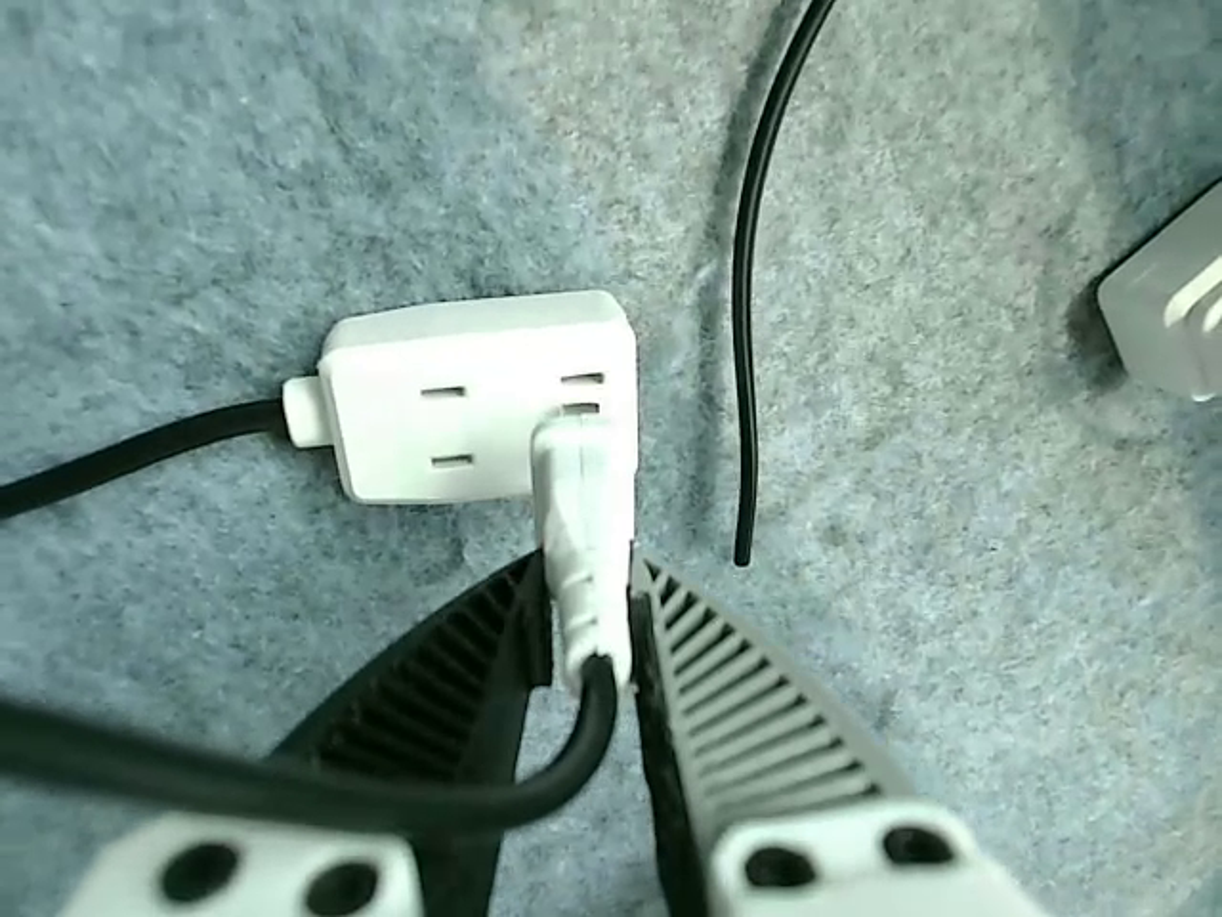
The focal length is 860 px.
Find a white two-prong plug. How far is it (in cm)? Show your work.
Pixel: (577, 501)
Endpoints: (565, 414), (600, 654)
Size in the image = √((600 - 565)² + (654 - 414)²) = 243 px
True size ≈ 3.4 cm
Distance = focal length · true size / size in the image = 860 · 3.4 / 243 = 12.0 cm
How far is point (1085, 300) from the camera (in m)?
0.19
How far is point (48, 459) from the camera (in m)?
0.14
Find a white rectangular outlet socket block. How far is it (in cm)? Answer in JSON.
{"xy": [449, 405], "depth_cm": 13.6}
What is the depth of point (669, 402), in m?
0.17
